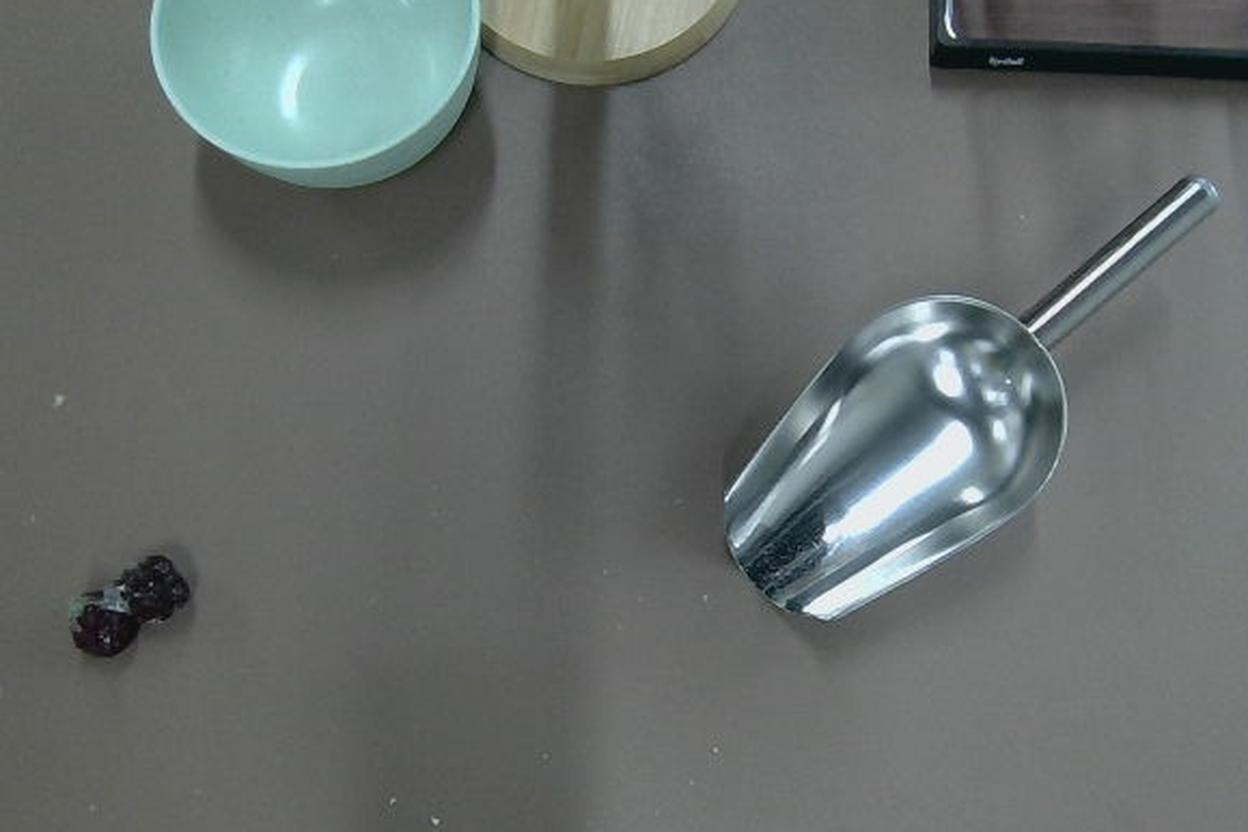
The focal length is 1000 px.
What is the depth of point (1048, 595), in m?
0.426
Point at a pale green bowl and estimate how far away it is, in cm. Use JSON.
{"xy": [317, 87], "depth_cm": 45.4}
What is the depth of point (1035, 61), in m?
0.463
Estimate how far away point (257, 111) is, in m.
0.441
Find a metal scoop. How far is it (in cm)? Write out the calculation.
Position in the image: (921, 438)
Opposite edges: (925, 300), (1045, 479)
Size in pixels = √((1045 − 925)² + (479 − 300)²) = 216 px
Real size ≈ 8.7 cm
Depth = focal length × real size / size in pixels = 1000 × 8.7 / 216 = 40.3 cm
